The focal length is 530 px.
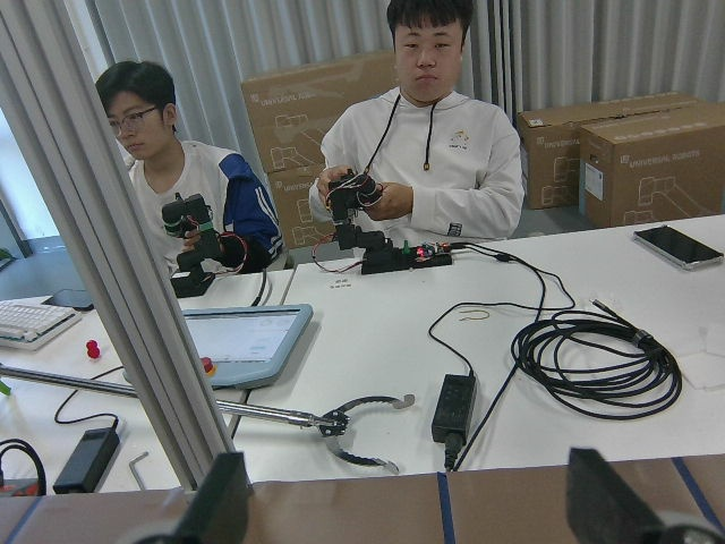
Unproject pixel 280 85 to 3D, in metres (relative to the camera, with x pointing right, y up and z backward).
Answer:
(-0.431, 0.952, -2.690)

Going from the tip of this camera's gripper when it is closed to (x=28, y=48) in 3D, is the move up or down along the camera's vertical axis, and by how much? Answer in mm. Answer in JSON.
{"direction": "up", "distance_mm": 208}

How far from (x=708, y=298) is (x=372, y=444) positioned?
0.607 meters

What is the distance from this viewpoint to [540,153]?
110.82 inches

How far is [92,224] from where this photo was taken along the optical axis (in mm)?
413

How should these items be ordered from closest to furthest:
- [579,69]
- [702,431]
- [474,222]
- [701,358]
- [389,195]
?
[702,431] < [701,358] < [389,195] < [474,222] < [579,69]

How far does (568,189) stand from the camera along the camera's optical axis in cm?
289.0

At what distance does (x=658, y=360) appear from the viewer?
2.455ft

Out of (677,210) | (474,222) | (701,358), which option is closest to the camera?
(701,358)

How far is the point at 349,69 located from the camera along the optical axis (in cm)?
267.1

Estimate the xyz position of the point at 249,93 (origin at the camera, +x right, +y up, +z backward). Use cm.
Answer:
(-59.0, 91.6, -270.2)

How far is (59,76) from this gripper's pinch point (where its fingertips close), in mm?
358

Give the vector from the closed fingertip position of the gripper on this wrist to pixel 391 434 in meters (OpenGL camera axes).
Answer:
(0.024, -0.165, -0.561)

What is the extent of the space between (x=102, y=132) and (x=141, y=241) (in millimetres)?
88

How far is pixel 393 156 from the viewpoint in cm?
140.5

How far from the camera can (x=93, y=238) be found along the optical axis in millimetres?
418

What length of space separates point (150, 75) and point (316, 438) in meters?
1.039

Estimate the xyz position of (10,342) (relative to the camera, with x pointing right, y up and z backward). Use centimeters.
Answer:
(-73.8, -14.8, -109.3)

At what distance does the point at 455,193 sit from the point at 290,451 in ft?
2.711

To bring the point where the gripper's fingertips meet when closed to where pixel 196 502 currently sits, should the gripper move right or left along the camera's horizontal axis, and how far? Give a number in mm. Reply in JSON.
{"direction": "left", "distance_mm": 50}

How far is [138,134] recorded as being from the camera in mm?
1333

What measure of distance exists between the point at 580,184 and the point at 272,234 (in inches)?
76.90

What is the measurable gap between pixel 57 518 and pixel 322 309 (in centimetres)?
55.8

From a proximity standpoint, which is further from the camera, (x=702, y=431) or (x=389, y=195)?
(x=389, y=195)

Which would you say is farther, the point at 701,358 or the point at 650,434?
the point at 701,358

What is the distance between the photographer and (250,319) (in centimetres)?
99.3

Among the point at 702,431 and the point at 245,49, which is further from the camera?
the point at 245,49
